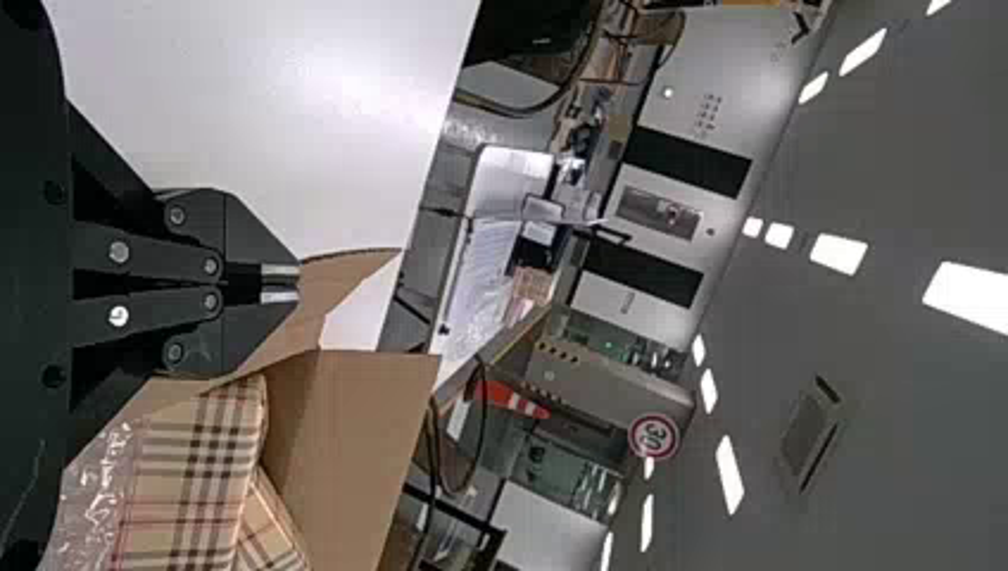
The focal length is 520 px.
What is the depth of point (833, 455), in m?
3.404
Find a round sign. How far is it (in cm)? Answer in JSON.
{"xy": [652, 434], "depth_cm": 474.0}
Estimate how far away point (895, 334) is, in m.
3.248
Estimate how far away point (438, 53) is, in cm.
46.9
